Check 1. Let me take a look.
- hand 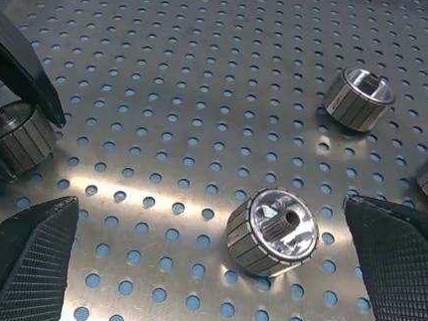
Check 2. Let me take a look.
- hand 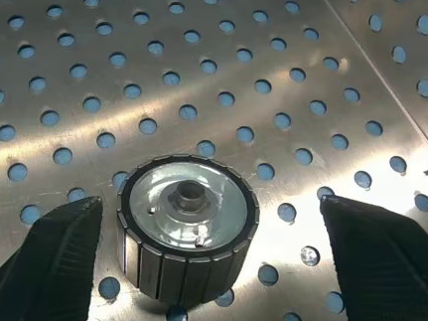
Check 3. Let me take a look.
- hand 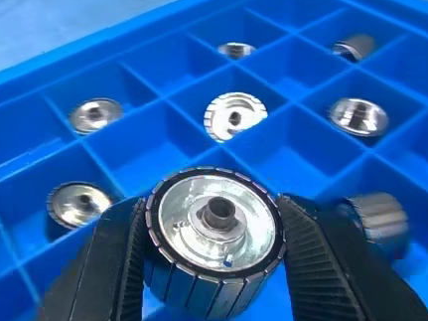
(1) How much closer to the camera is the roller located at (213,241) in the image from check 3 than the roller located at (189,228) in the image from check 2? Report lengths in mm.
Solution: 22 millimeters
